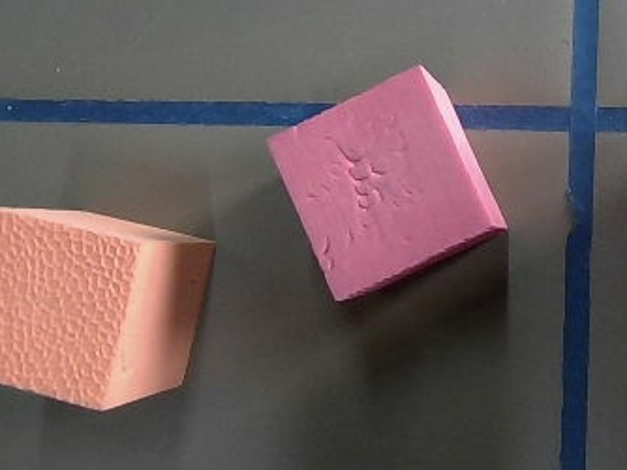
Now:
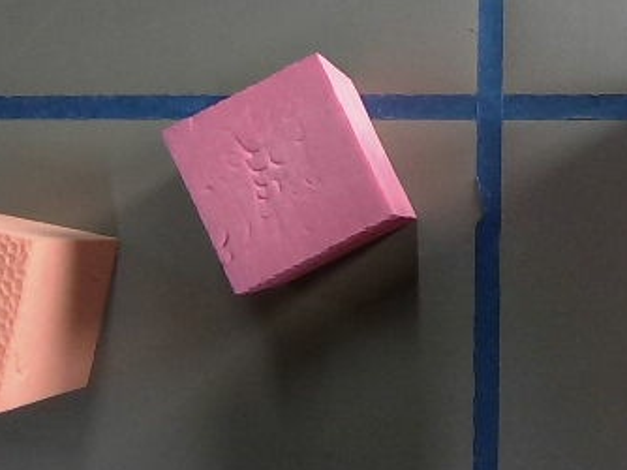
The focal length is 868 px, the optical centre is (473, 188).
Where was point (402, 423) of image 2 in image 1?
[489, 433]
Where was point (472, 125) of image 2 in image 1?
[564, 136]
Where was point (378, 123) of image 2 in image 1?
[470, 133]
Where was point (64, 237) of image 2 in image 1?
[167, 240]
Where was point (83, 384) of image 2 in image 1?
[179, 383]
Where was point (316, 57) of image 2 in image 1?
[418, 69]
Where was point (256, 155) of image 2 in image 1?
[357, 164]
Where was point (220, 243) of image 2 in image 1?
[321, 250]
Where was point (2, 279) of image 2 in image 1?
[111, 280]
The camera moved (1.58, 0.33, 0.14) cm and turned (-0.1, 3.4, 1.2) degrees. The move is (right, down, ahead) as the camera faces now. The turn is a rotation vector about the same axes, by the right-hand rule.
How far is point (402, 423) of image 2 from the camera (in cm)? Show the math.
In image 1: (489, 433)
Lens distortion: small
Corrected for the turn = (489, 433) rotated by (0.1, -3.4, -1.2) degrees = (443, 432)
Parallax in x = 443 - 402 = 41 px
Pixels from centre = 443 - 473 = -30 px
Depth = (focal length * move right - pixels from centre * move ahead) / parallax = (868 * 1.58 - (-30) * 0.14) / 41 = (1371.44 - (-4.2)) / 41 = 1375.64 / 41 = 33.6 cm
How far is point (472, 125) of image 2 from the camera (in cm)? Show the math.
In image 1: (564, 136)
Lens distortion: small
Corrected for the turn = (564, 136) rotated by (0.1, -3.4, -1.2) degrees = (511, 133)
Parallax in x = 511 - 472 = 39 px
Pixels from centre = 511 - 473 = 38 px
Depth = (focal length * move right - pixels from centre * move ahead) / parallax = (868 * 1.58 - 38 * 0.14) / 39 = (1371.44 - 5.32) / 39 = 1366.12 / 39 = 35.0 cm
